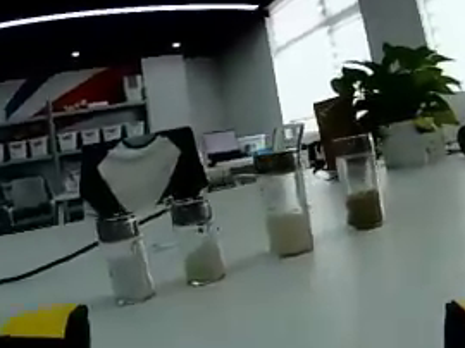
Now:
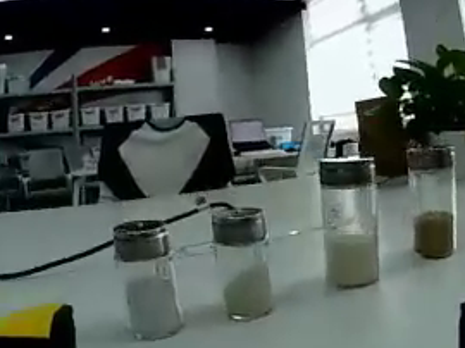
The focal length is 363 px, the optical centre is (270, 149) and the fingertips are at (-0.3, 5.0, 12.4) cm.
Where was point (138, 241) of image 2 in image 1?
[114, 226]
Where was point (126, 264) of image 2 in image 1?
[107, 245]
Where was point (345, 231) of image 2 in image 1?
[282, 211]
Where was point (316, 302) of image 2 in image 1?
[261, 269]
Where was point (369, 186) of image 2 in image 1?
[301, 171]
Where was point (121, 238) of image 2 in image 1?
[101, 225]
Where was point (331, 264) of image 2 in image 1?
[272, 238]
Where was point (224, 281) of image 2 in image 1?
[184, 256]
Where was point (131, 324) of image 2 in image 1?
[114, 293]
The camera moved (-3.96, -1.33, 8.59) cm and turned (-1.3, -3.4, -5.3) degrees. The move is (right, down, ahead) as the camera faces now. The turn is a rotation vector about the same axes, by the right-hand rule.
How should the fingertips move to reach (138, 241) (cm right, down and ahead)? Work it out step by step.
Match in image 1: (114, 226)
Lens distortion: noticeable, but triangulation still works here
Without the rotation = (114, 226) rotated by (1.3, 3.4, 5.3) degrees = (134, 202)
Shift in y = 202 - 241 = -39 px
Pixels from centre = 202 - 149 = 53 px
Depth = (focal length · move down - pixels from centre · move ahead) / shift = (363 · (-1.33) - 53 · 8.59) / (-39) = (-482.79 - 455.27) / (-39) = -938.06 / (-39) = 24.1 cm
Right of the camera ≈ -9.4 cm
Down from the camera ≈ 6.6 cm
Offset = (right, down, depth) - fingertips = (-9.4, 6.6, 24.1) - (-0.3, 5.0, 12.4) = (-9.1, 1.6, 11.7) cm
Would closing now pinch that exact spot? no
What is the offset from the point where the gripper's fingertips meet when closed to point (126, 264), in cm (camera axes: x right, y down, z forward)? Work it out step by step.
Match in image 1: (107, 245)
Lens distortion: noticeable, but triangulation still works here
Without the rotation = (107, 245) rotated by (1.3, 3.4, 5.3) degrees = (126, 220)
Shift in y = 220 - 264 = -44 px
Pixels from centre = 220 - 149 = 71 px
Depth = (focal length · move down - pixels from centre · move ahead) / shift = (363 · (-1.33) - 71 · 8.59) / (-44) = (-482.79 - 609.89) / (-44) = -1092.68 / (-44) = 24.8 cm
Right of the camera ≈ -10.8 cm
Down from the camera ≈ 8.7 cm
Offset = (right, down, depth) - fingertips = (-10.8, 8.7, 24.8) - (-0.3, 5.0, 12.4) = (-10.5, 3.7, 12.4) cm
Would closing now pinch that exact spot? no
